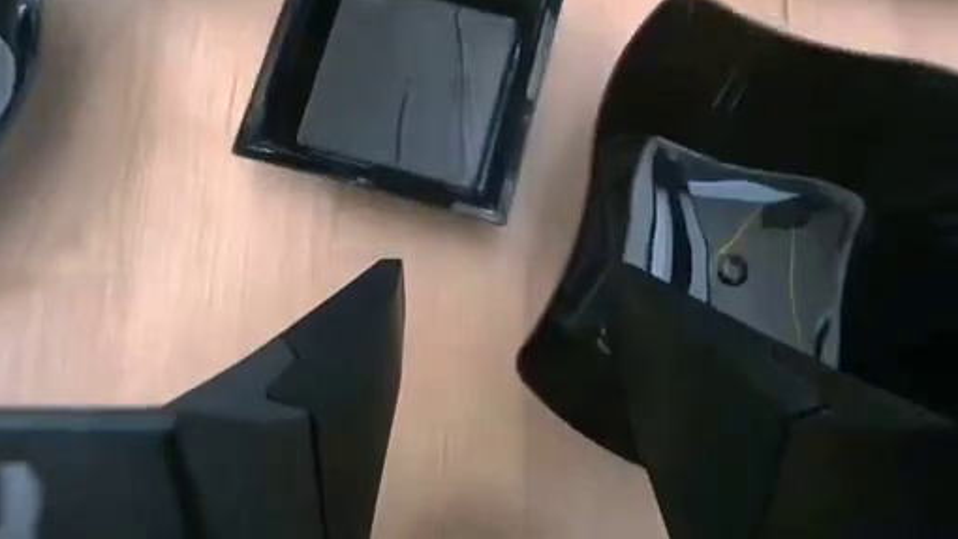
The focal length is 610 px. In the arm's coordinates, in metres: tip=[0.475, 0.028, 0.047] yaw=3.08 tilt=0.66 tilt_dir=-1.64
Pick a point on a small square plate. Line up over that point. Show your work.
Small square plate: pixel (410, 61)
Where the gripper would land: (490, 326)
Gap right in the picture ≈ -0.020 m
Gap up in the picture ≈ 0.063 m
Picture right, in the arm's axes = (cos(yaw), sin(yaw)) = (cos(3.08), sin(3.08)) = (-0.998, 0.062)
Picture up, in the arm's axes = (-sin(yaw), cos(yaw)) = (-0.062, -0.998)
Move = gap right × picture right + gap up × picture up = -0.020 × (-0.998, 0.062) + 0.063 × (-0.062, -0.998) = (0.016, -0.064) m
New position = tip + move = (0.475, 0.028) + (0.016, -0.064) = (0.491, -0.036) m
Distance to move = √(0.016² + (-0.064)²) = 0.066 m
Lined up to begin with (within 0.02 m)? 0.066 ≥ 0.02, so no
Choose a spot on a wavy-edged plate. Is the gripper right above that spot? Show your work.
Wavy-edged plate: pixel (842, 239)
Where the gripper would land: (490, 326)
Gap right in the picture ≈ 0.078 m
Gap up in the picture ≈ 0.018 m
Picture right, in the arm's axes = (cos(yaw), sin(yaw)) = (cos(3.08), sin(3.08)) = (-0.998, 0.062)
Picture up, in the arm's axes = (-sin(yaw), cos(yaw)) = (-0.062, -0.998)
Move = gap right × picture right + gap up × picture up = 0.078 × (-0.998, 0.062) + 0.018 × (-0.062, -0.998) = (-0.079, -0.013) m
New position = tip + move = (0.475, 0.028) + (-0.079, -0.013) = (0.396, 0.015) m
Distance to move = √((-0.079)² + (-0.013)²) = 0.080 m
Lined up (within 0.02 m)? 0.080 ≥ 0.02, so no
